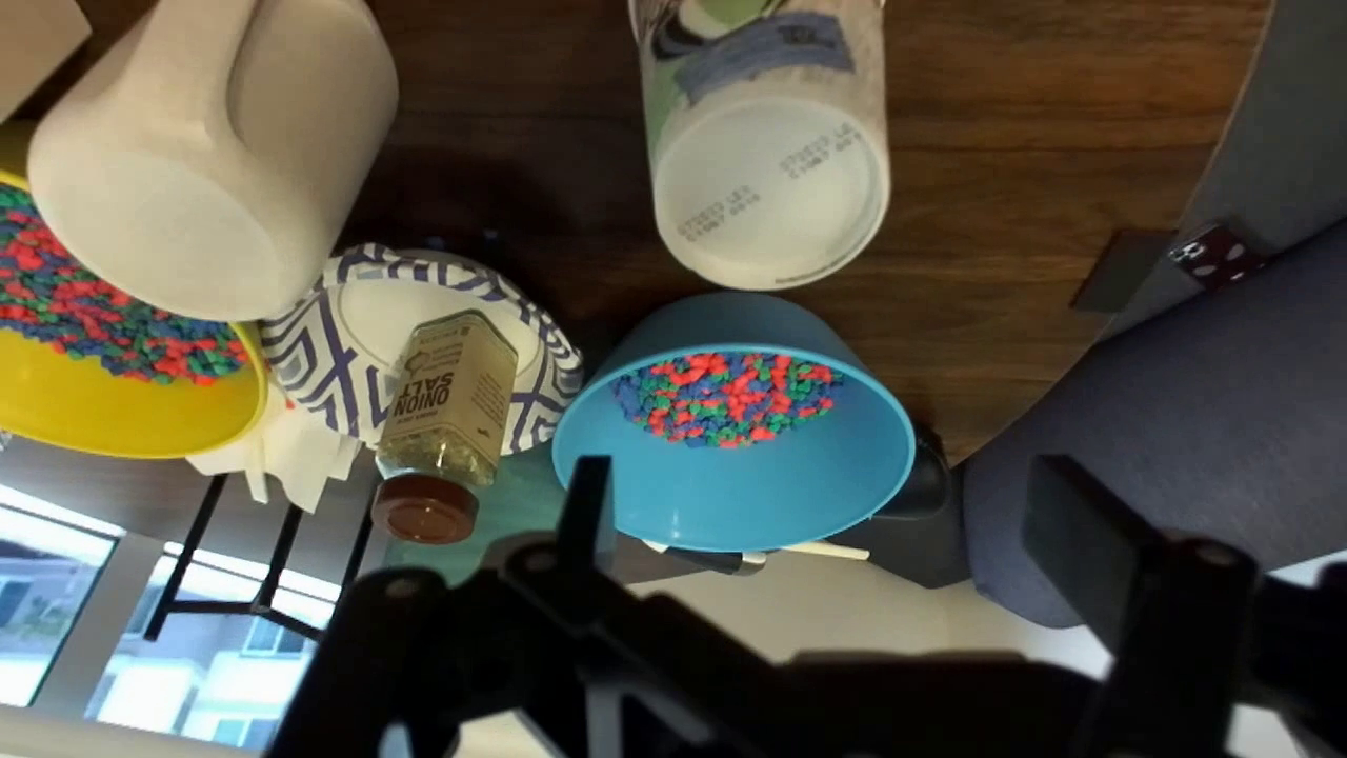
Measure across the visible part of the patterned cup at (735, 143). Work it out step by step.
Actual size ~ 5.9 cm
Edges: (648, 148), (887, 136)
Size in the image = sqrt((887 - 648)**2 + (148 - 136)**2) = 239 px
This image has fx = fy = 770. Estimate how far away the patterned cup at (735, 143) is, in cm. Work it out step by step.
Depth = focal length * actual size / size in the image = 770 * 5.9 / 239 = 19.0 cm
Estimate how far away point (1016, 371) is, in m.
0.412
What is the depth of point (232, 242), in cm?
22.7
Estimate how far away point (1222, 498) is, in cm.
105.1
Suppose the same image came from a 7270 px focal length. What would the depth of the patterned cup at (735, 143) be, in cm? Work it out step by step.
Depth = focal length * actual size / size in the image = 7270 * 5.9 / 239 = 179.5 cm
